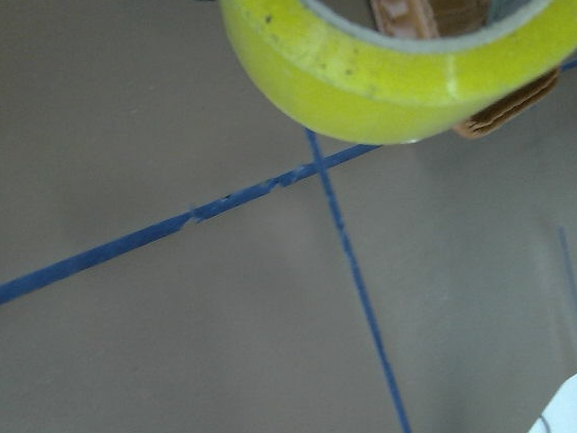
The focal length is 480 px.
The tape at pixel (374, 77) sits 4.1 inches from the camera.
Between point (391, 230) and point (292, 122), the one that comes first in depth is point (292, 122).
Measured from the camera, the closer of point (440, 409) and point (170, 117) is point (170, 117).
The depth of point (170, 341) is 12.2 inches.
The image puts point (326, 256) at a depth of 15.7 inches.
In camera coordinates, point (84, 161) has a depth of 11.2 inches.
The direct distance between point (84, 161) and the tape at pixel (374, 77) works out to 9.0 inches.
